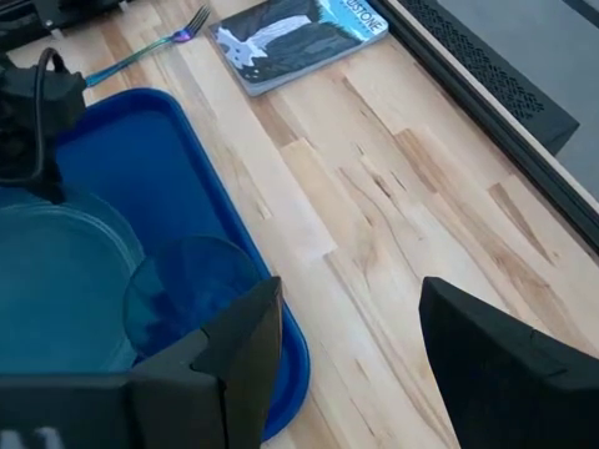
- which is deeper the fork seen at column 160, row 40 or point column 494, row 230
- the fork seen at column 160, row 40
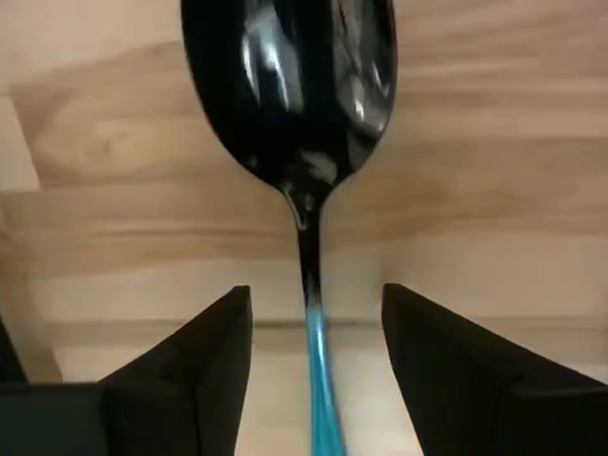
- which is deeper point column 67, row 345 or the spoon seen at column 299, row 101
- point column 67, row 345
